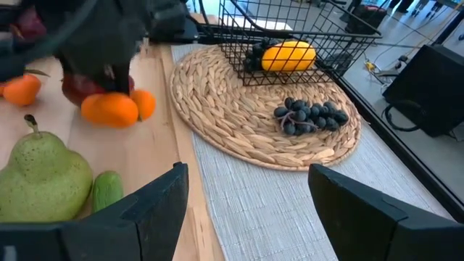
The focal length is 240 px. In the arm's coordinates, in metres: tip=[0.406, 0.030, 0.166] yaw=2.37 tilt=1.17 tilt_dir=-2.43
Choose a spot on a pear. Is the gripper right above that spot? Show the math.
Pear: at (46, 174)
Spot straight below the gripper: below the image
Offset right in the image ~ -0.148 m
Offset up in the image ~ 0.052 m
Image right, in the arm's axes = (cos(yaw), sin(yaw)) = (cos(2.37), sin(2.37)) = (-0.717, 0.697)
Image up, in the arm's axes = (-sin(yaw), cos(yaw)) = (-0.697, -0.717)
Move = offset right * image right + offset up * image up = -0.148 * (-0.717, 0.697) + 0.052 * (-0.697, -0.717) = (0.070, -0.140) m
New position = tip + move = (0.406, 0.030) + (0.070, -0.140) = (0.476, -0.110) m
Distance to move = sqrt(0.070**2 + (-0.140)**2) = 0.157 m
Lined up (within 0.02 m)? 0.157 >= 0.02, so no
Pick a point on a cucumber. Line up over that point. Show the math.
Cucumber: at (109, 192)
Spot straight below the gripper: below the image
Offset right in the image ~ -0.106 m
Offset up in the image ~ 0.062 m
Image right, in the arm's axes = (cos(yaw), sin(yaw)) = (cos(2.37), sin(2.37)) = (-0.717, 0.697)
Image up, in the arm's axes = (-sin(yaw), cos(yaw)) = (-0.697, -0.717)
Move = offset right * image right + offset up * image up = -0.106 * (-0.717, 0.697) + 0.062 * (-0.697, -0.717) = (0.033, -0.118) m
New position = tip + move = (0.406, 0.030) + (0.033, -0.118) = (0.439, -0.088) m
Distance to move = sqrt(0.033**2 + (-0.118)**2) = 0.123 m
Already lined up (within 0.02 m)? 0.123 >= 0.02, so no
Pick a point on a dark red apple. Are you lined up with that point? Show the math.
Dark red apple: at (80, 87)
Spot straight below the gripper: below the image
Offset right in the image ~ -0.166 m
Offset up in the image ~ 0.161 m
Image right, in the arm's axes = (cos(yaw), sin(yaw)) = (cos(2.37), sin(2.37)) = (-0.717, 0.697)
Image up, in the arm's axes = (-sin(yaw), cos(yaw)) = (-0.697, -0.717)
Move = offset right * image right + offset up * image up = -0.166 * (-0.717, 0.697) + 0.161 * (-0.697, -0.717) = (0.007, -0.231) m
New position = tip + move = (0.406, 0.030) + (0.007, -0.231) = (0.413, -0.201) m
Distance to move = sqrt(0.007**2 + (-0.231)**2) = 0.231 m
Lined up (within 0.02 m)? 0.231 >= 0.02, so no
